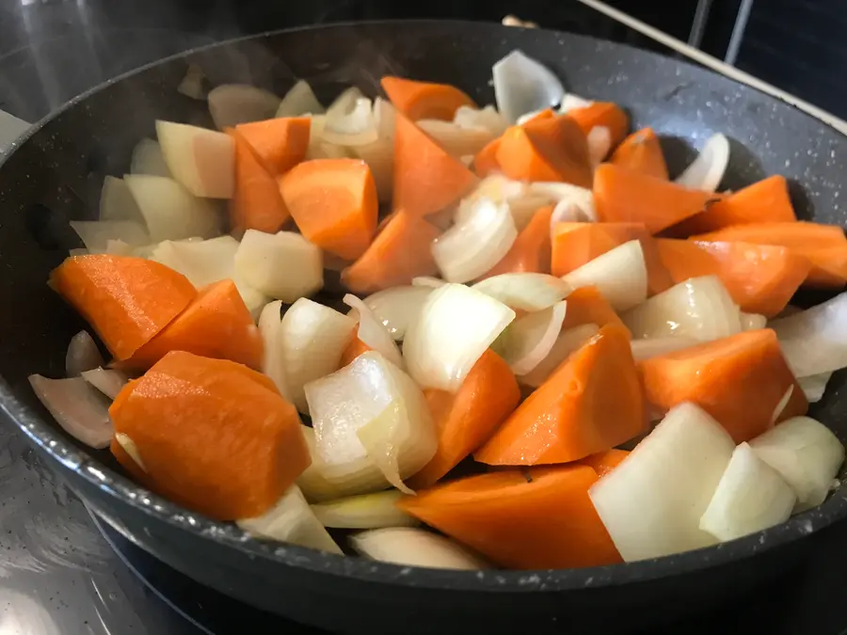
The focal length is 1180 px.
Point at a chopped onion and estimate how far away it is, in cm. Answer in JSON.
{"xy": [665, 485], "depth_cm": 27.6}
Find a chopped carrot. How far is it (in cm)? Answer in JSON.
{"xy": [521, 516], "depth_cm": 27.8}
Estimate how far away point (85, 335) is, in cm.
33.1
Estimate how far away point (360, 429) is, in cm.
29.4
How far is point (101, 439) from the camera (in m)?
0.297
